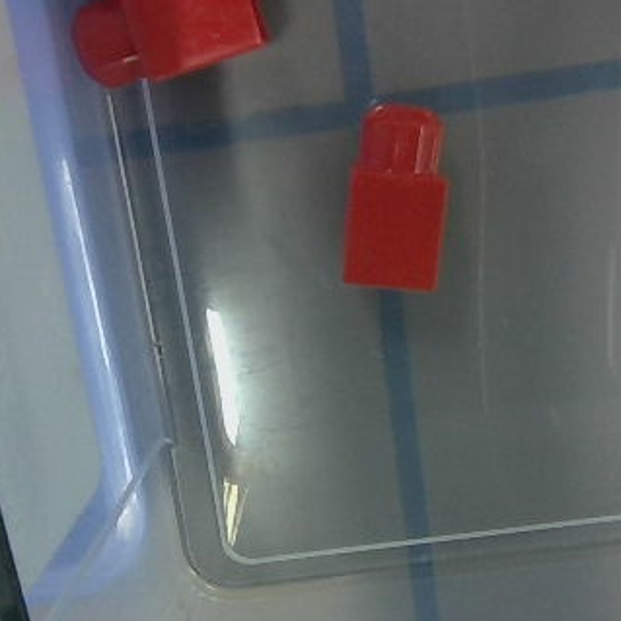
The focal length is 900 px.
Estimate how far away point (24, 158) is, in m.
0.248
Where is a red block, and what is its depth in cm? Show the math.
Position in the image: (398, 197)
Edges: (387, 286), (409, 108)
Span in pixels = sqrt((409 - 387)^2 + (286 - 108)^2) = 179 px
True span: about 5.8 cm
Distance from the camera = focal length * true span / span in pixels = 900 * 5.8 / 179 = 29.2 cm
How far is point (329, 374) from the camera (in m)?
0.347
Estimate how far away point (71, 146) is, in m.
0.283
